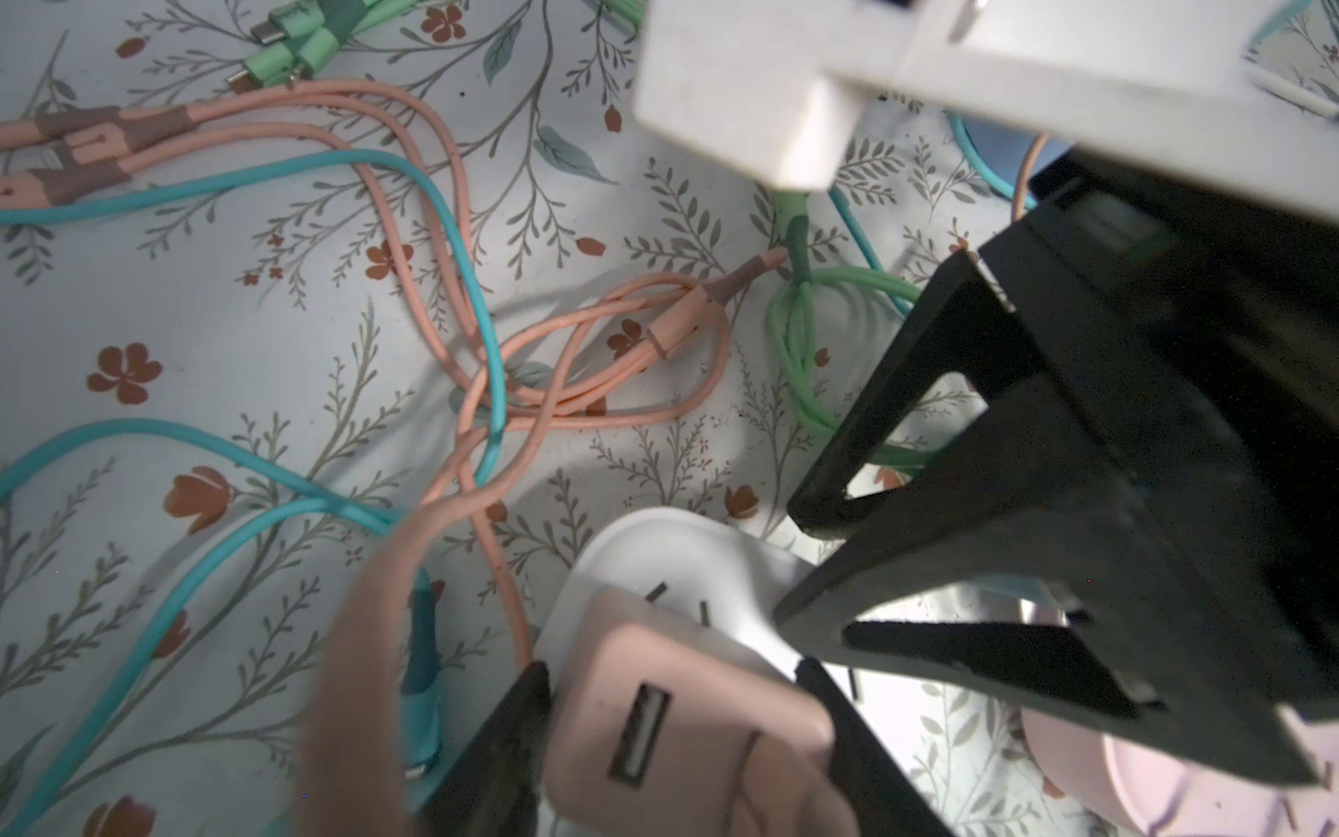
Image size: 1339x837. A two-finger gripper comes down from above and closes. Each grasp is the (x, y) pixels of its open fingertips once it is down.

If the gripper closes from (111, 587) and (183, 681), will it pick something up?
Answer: No

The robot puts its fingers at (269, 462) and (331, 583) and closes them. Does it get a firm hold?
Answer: No

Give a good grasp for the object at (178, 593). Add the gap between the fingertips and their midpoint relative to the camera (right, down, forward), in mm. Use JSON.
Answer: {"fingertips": [[196, 520], [269, 605]], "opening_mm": 29, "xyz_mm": [-114, 36, 123]}

